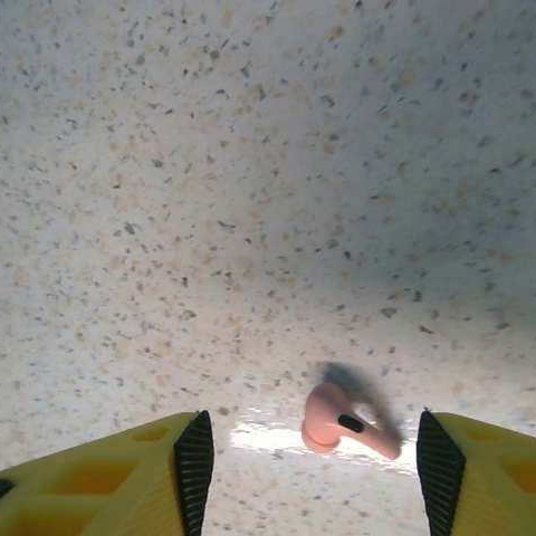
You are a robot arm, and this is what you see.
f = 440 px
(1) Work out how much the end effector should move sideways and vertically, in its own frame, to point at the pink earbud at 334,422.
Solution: right by 0.007 meters, down by 0.027 meters
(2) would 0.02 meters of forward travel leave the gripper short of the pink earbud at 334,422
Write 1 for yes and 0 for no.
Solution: 1
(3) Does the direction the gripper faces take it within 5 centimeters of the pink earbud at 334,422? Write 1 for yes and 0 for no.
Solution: 1
